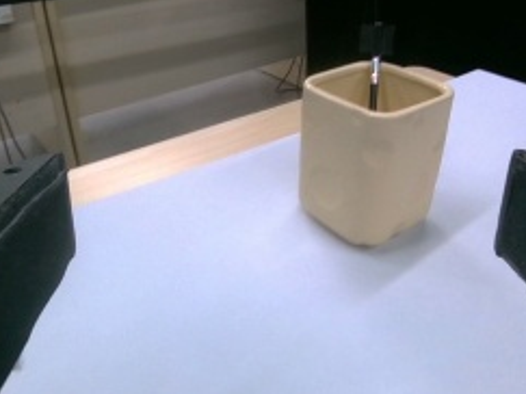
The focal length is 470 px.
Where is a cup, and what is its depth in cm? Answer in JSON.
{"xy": [373, 163], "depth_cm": 29.5}
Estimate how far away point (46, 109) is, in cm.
145.2
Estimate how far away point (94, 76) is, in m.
1.506
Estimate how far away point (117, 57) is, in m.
1.526
